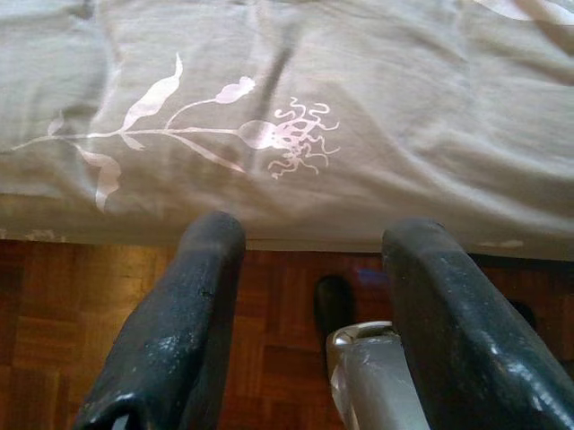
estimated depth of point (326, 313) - 68.2 centimetres
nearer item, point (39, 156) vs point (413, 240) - Point (413, 240)
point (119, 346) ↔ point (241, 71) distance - 23.8 centimetres
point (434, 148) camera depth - 24.3 centimetres
